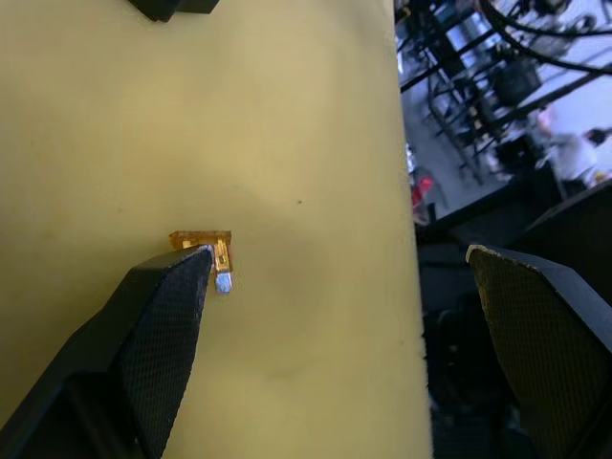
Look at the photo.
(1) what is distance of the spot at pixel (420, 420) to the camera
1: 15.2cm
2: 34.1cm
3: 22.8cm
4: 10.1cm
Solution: 1
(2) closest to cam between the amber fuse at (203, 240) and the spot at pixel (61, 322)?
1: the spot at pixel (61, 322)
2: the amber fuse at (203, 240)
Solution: 1
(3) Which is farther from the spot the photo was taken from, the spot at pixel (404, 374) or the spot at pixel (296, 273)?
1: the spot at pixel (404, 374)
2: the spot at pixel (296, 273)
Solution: 1
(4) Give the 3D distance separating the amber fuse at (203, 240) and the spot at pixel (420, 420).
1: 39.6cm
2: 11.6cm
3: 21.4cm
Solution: 2
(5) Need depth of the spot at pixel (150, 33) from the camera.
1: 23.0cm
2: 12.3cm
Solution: 2
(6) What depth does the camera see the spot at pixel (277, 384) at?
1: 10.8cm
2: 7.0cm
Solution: 1
